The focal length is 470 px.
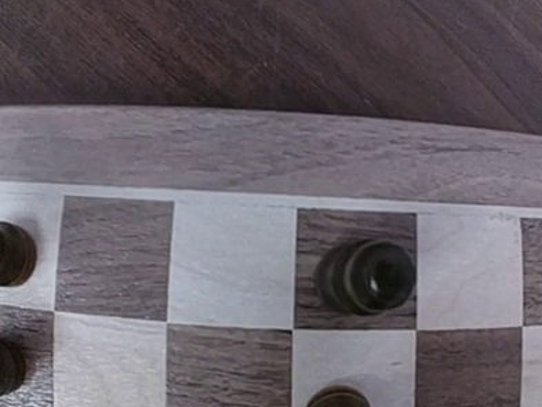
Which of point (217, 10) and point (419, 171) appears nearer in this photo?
point (419, 171)

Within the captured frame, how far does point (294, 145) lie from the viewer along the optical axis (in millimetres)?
119

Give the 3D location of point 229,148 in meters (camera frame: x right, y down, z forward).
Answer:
(-0.011, -0.014, 0.118)

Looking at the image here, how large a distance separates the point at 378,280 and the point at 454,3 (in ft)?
0.431

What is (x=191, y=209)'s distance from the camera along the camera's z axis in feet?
0.379

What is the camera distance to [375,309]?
0.078 meters

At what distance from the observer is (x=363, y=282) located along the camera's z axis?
7.5 centimetres

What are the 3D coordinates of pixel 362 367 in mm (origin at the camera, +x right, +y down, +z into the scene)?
(21, 40, 107)

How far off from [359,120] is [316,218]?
29 millimetres

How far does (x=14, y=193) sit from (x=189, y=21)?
0.268ft

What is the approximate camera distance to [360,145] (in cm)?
11.9

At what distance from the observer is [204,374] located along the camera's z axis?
0.351ft

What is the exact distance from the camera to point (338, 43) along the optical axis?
0.496 ft

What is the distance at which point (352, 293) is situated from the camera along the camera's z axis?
3.10 inches

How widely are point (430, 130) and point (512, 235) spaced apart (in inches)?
1.43

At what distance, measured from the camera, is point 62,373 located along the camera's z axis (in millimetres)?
107

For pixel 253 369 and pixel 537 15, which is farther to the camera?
pixel 537 15

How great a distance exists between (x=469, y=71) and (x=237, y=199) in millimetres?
96

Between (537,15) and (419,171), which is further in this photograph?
(537,15)

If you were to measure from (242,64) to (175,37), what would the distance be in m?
0.026

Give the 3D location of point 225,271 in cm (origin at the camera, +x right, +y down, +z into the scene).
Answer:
(-1.1, 1.6, 11.2)
